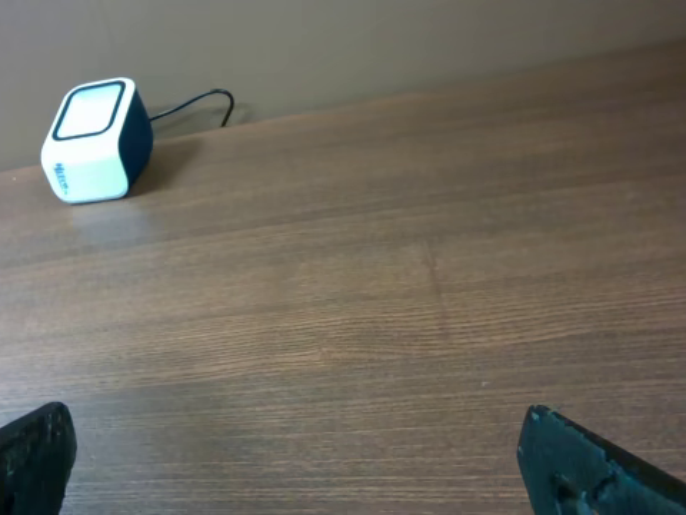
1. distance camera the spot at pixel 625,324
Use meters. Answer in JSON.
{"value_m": 0.266}
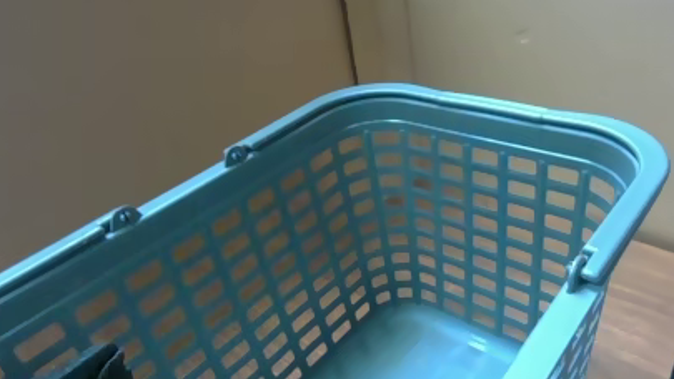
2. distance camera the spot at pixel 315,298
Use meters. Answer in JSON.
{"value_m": 0.528}
